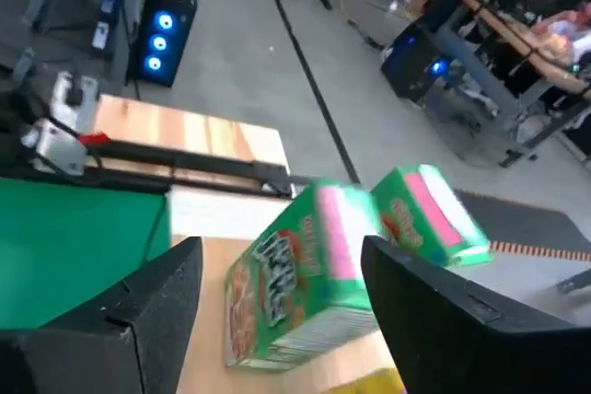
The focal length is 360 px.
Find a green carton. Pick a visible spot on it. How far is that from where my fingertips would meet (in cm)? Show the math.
Where the fingertips would meet: at (292, 256), depth: about 10.9 cm
Green carton: at (426, 218), depth: about 22.4 cm
Forward = object depth - fingertip depth = 22.4 - 10.9 = 11.5 cm
Right of the fingertips: about 9.5 cm
Down from the fingertips: about -0.4 cm
Distance = sqrt(forward^2 + right^2 + down^2) = sqrt(11.5^2 + 9.5^2 + (-0.4)^2) = 14.9 cm
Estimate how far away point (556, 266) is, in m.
2.474
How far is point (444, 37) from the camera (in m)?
2.876
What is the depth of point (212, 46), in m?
2.416
